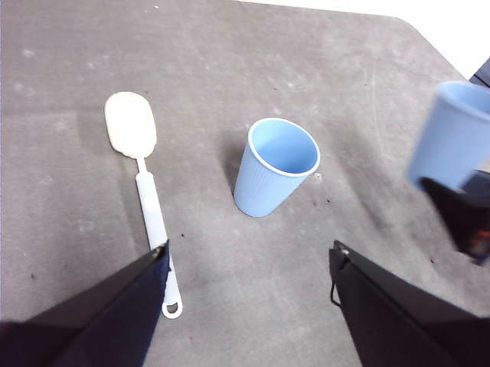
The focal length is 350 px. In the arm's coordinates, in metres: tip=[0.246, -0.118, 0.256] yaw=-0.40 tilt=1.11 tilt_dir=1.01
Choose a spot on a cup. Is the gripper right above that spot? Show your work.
Cup: pixel (281, 154)
Spot straight below the gripper: below the image
Gap right in the image: about 0.093 m
Gap up in the image: about 0.261 m
Image right, in the arm's axes = (cos(yaw), sin(yaw)) = (cos(-0.40), sin(-0.40)) = (0.921, -0.389)
Image up, in the arm's axes = (-sin(yaw), cos(yaw)) = (0.389, 0.921)
Move = gap right * image right + gap up * image up = 0.093 * (0.921, -0.389) + 0.261 * (0.389, 0.921) = (0.187, 0.204) m
New position = tip + move = (0.246, -0.118) + (0.187, 0.204) = (0.433, 0.086) m
Distance to move = sqrt(0.187^2 + 0.204^2) = 0.277 m
Lined up (within 0.02 m)? 0.277 >= 0.02, so no
